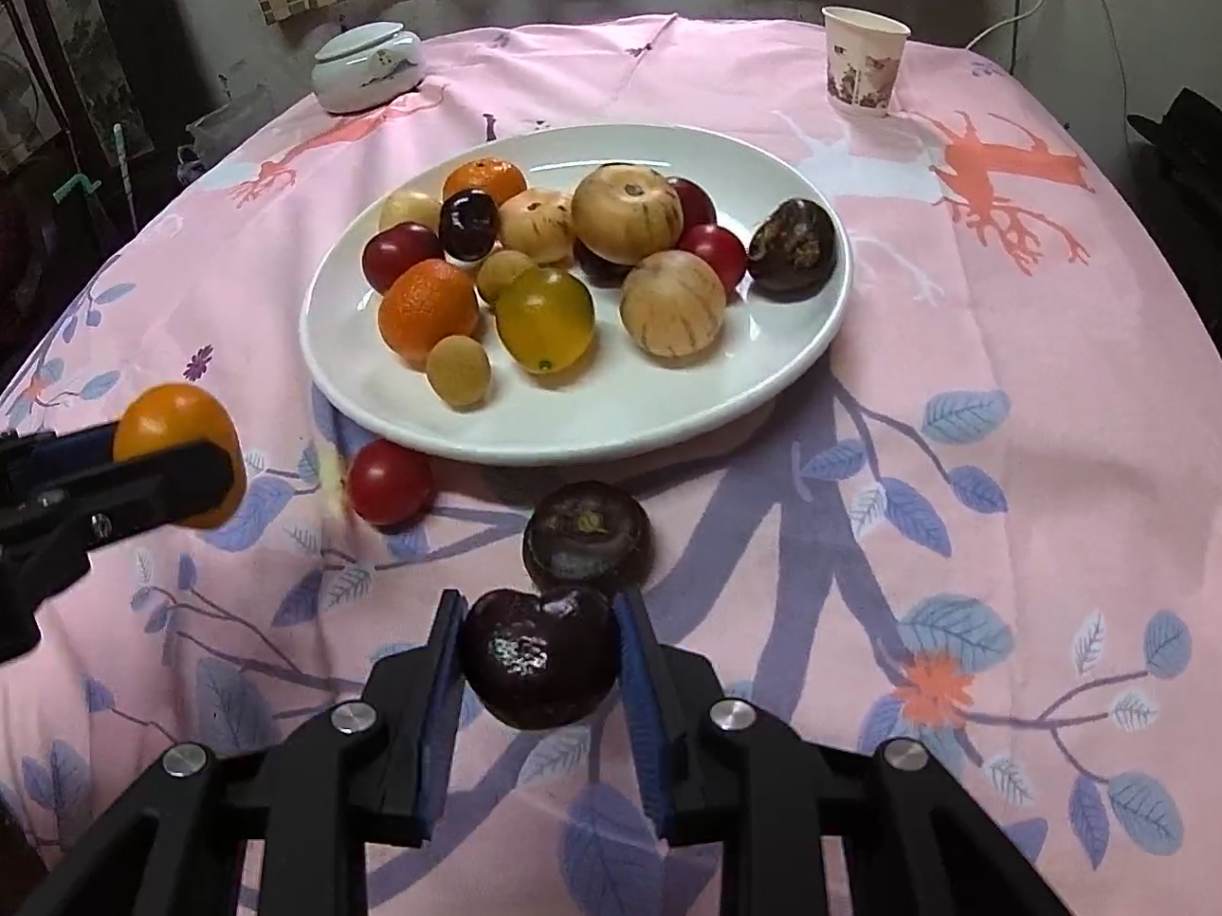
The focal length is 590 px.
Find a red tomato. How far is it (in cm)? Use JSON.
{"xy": [390, 484], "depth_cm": 20.1}
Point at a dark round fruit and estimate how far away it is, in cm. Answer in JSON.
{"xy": [590, 539], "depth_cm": 17.6}
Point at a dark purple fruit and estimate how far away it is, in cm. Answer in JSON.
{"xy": [538, 655], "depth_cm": 10.8}
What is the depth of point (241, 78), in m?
1.24
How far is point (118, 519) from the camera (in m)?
0.10
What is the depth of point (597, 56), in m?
0.50
